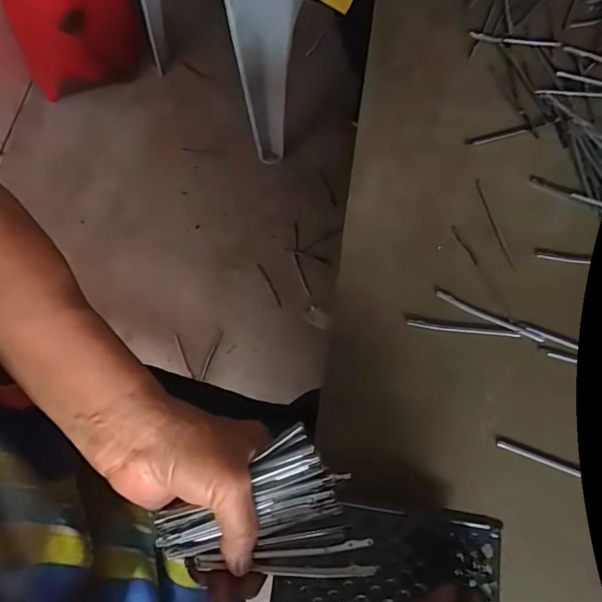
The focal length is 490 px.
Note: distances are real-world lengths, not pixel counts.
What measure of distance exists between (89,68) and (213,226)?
401mm

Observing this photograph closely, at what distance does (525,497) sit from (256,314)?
2.114 ft

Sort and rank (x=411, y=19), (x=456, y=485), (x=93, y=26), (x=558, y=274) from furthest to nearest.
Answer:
(x=93, y=26) > (x=411, y=19) > (x=558, y=274) > (x=456, y=485)

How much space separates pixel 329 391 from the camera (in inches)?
17.61

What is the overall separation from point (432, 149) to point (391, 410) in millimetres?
277

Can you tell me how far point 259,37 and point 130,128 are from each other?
1.420ft

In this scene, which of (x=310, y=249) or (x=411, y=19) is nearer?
(x=411, y=19)

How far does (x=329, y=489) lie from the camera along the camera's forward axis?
301 mm

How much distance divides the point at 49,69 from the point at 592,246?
3.467ft

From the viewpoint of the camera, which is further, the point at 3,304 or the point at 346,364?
the point at 346,364

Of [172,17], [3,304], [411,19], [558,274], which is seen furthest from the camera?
[172,17]

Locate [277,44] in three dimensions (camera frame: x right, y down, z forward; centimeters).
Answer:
(-4.0, -43.7, 83.7)

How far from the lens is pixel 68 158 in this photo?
42.85 inches

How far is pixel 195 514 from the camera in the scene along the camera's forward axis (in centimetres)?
29.3

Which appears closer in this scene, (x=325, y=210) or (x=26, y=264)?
(x=26, y=264)

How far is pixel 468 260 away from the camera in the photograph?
0.489m

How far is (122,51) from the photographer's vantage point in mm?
977

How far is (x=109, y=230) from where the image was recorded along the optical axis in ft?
3.414

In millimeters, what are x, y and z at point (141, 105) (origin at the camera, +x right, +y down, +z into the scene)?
(-373, -457, 1151)

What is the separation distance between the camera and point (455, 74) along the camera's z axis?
56.1 centimetres

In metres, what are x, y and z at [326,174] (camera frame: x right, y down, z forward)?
(0.056, -0.278, 1.082)

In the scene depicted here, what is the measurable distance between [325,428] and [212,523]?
162 millimetres

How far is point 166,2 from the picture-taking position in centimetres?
119.9
